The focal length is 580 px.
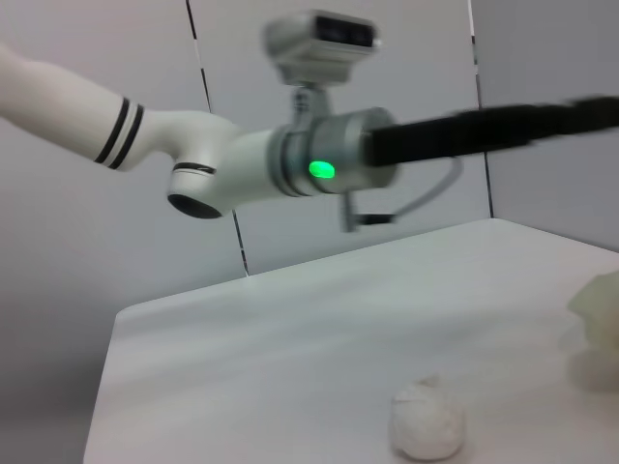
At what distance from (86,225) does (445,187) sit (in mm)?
549

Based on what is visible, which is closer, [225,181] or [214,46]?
[225,181]

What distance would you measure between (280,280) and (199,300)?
11.7 centimetres

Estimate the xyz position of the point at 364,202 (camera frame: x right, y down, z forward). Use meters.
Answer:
(0.076, -0.049, 0.927)

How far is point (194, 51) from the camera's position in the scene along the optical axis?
32.63 inches

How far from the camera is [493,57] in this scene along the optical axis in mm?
868

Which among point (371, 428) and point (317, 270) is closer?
point (371, 428)

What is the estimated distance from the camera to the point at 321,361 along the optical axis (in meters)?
0.565

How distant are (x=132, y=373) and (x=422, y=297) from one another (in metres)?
0.330

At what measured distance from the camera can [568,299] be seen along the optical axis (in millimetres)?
608

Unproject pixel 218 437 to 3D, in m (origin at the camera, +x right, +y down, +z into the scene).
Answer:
(-0.077, 0.161, 0.465)

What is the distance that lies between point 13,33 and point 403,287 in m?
0.606

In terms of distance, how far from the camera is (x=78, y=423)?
2.932 ft

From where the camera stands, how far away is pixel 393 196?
3.066ft

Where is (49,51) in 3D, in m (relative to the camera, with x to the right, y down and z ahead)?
(-0.355, -0.243, 0.790)

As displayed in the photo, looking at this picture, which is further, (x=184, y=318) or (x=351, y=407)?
(x=184, y=318)

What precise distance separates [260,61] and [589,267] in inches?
20.37

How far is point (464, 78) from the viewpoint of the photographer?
0.916 m

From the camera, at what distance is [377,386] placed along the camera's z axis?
1.636 ft

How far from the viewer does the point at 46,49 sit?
789 mm

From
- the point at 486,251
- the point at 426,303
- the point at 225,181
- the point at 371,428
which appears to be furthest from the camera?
the point at 486,251

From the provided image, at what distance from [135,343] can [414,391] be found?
0.401 meters

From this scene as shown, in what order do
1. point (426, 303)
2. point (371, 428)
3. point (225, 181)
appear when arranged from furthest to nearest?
point (426, 303)
point (225, 181)
point (371, 428)
